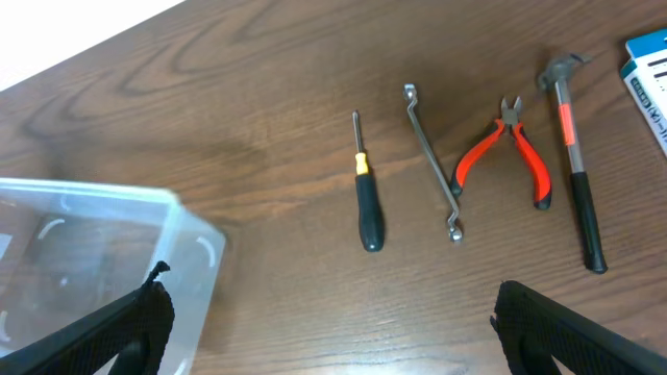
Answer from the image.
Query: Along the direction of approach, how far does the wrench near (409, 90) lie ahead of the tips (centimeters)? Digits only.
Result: 28.4
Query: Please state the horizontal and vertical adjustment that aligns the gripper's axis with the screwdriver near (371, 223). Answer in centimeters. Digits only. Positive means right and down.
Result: [3.8, 9.5]
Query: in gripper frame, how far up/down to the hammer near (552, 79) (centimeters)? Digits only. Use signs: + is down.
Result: -3.5
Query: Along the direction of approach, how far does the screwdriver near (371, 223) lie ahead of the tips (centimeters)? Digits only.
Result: 20.6
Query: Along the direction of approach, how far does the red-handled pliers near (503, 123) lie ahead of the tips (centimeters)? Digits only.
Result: 23.5
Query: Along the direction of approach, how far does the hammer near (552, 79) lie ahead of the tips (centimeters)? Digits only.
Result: 23.0
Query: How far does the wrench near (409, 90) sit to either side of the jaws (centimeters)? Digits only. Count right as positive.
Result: 7.9
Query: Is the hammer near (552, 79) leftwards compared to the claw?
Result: no
